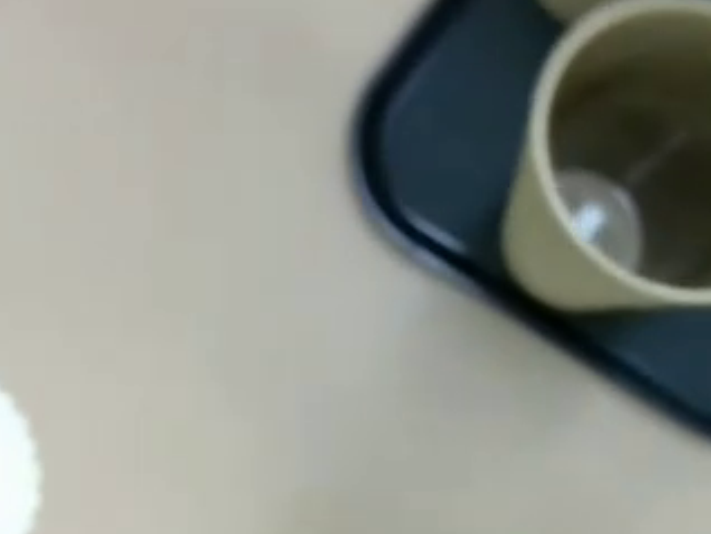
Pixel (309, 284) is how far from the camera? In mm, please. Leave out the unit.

362

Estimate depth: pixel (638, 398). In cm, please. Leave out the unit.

34.7

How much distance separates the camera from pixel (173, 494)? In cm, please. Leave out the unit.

35.4

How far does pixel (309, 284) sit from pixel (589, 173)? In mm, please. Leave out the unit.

135

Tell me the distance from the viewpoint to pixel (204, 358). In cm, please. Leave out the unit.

36.0

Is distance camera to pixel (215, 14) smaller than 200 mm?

No.

